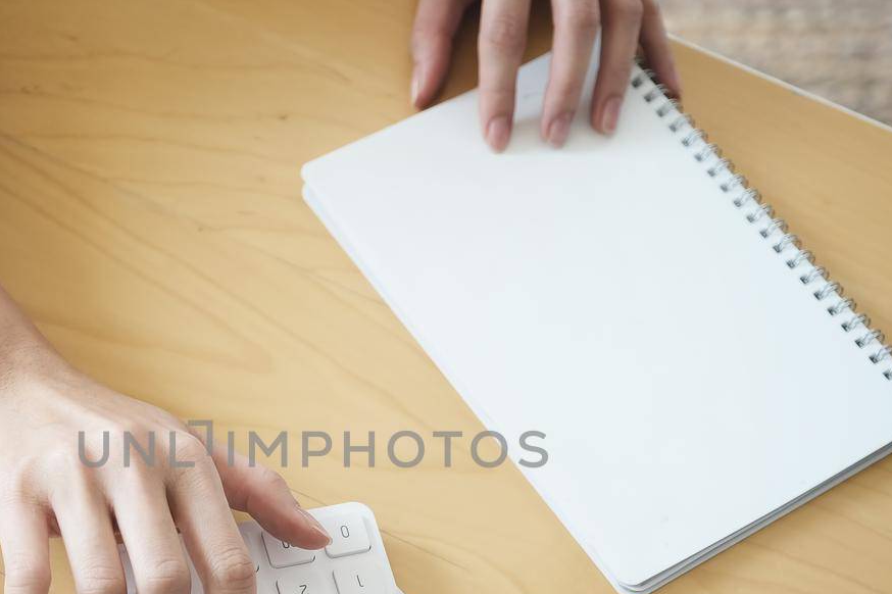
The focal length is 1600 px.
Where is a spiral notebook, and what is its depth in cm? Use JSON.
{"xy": [622, 319], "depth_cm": 62.5}
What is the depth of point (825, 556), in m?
0.600
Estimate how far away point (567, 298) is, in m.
0.628
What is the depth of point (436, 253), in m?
0.639
